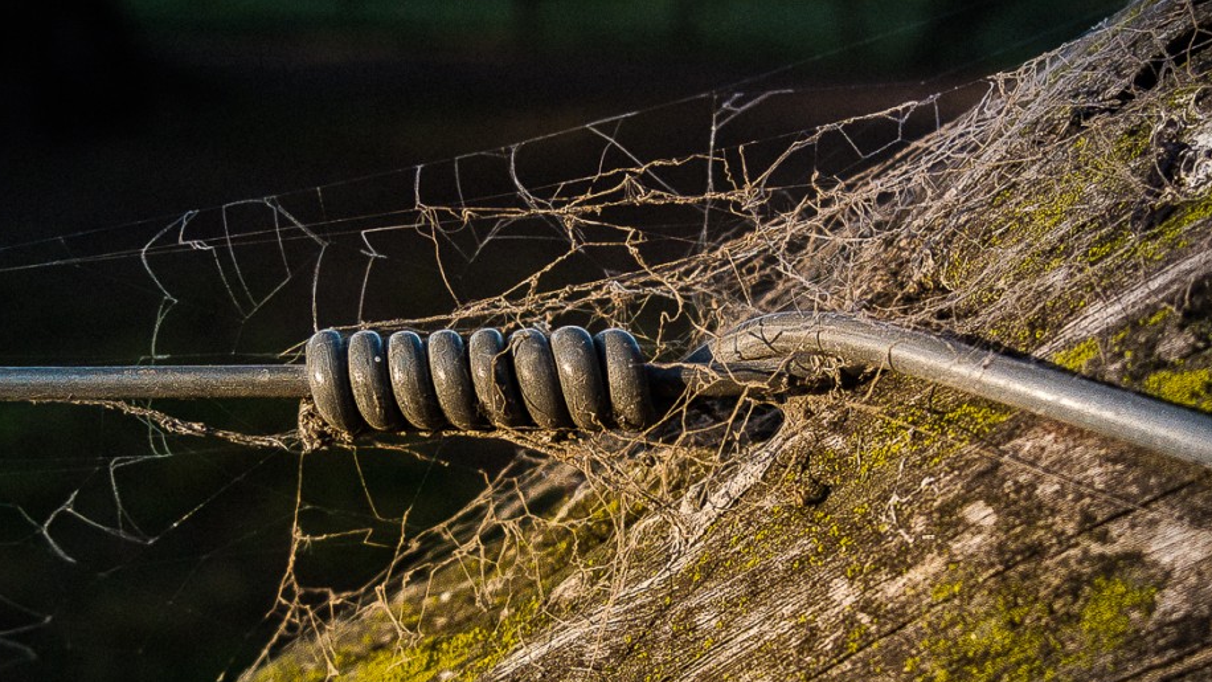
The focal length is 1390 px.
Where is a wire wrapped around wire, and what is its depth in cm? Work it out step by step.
Location: (480, 379)
Edges: (312, 379), (646, 383)
Size in pixels = √((646 - 312)² + (383 - 379)²) = 334 px
Real size ≈ 3.1 cm
Depth = focal length · real size / size in pixels = 1390 · 3.1 / 334 = 12.9 cm
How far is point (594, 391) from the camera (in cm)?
12.6
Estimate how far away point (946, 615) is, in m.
0.110
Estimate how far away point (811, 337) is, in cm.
12.1
